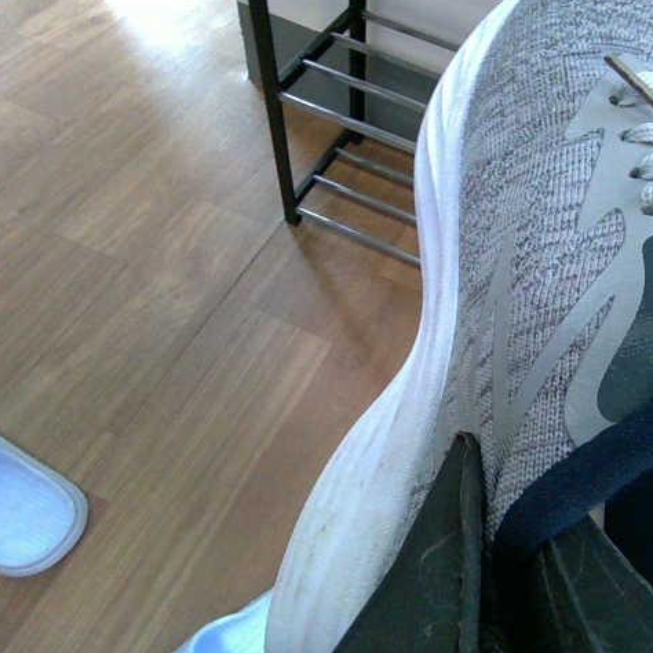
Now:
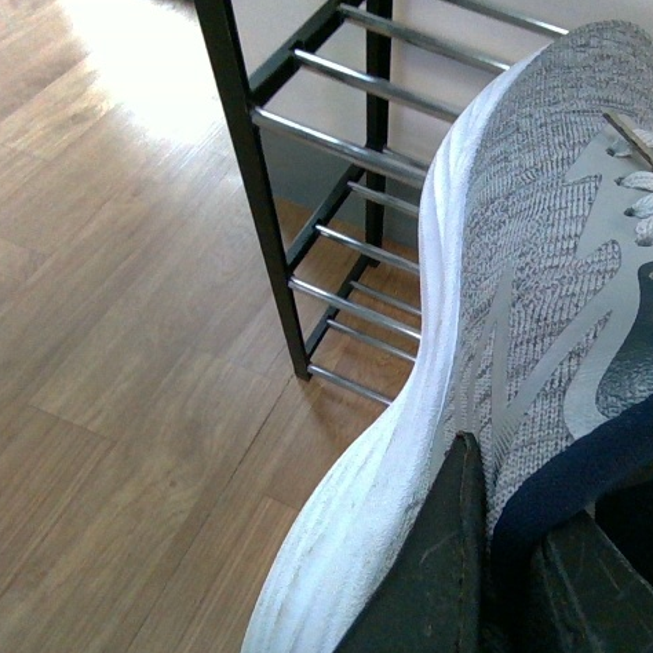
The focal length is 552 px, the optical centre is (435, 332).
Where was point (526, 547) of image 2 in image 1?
on the gripper
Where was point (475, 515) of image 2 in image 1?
on the gripper
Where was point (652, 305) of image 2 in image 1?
on the gripper
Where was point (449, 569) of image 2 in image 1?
on the gripper
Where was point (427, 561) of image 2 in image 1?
on the gripper
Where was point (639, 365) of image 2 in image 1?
on the gripper
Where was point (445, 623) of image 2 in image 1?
on the gripper
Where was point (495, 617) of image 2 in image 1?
on the gripper
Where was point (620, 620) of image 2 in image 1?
on the gripper
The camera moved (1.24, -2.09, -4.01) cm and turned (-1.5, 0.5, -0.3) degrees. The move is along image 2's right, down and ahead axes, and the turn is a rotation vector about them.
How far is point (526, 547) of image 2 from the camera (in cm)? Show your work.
Match in image 1: it moves with the camera, so can't triangulate
Estimated depth: about 6.9 cm
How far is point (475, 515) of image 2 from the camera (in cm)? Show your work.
Match in image 1: it moves with the camera, so can't triangulate
Estimated depth: about 7.2 cm
